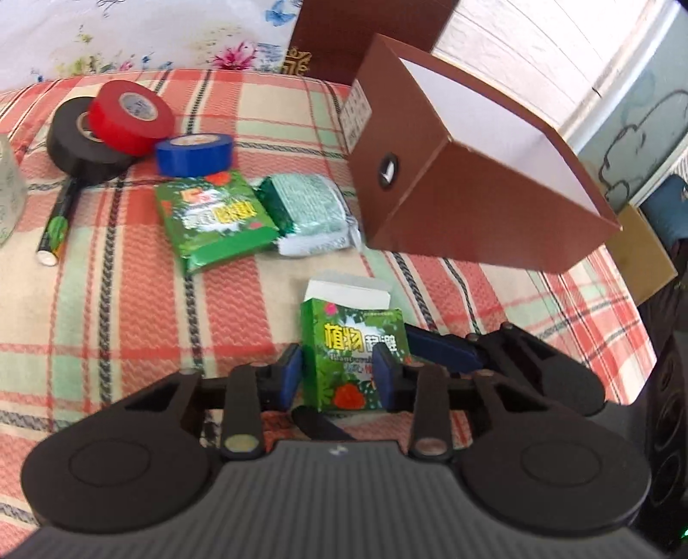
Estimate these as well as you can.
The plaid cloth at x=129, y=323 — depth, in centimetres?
13.5 centimetres.
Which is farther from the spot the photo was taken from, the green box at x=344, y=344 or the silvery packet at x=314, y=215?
The silvery packet.
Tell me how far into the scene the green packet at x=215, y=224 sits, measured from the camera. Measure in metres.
0.167 metres.
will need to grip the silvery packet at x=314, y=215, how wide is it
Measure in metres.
0.047 metres.
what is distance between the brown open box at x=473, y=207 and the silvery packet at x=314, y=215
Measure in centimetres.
10.3 centimetres.
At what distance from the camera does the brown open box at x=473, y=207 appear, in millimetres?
194 millimetres.
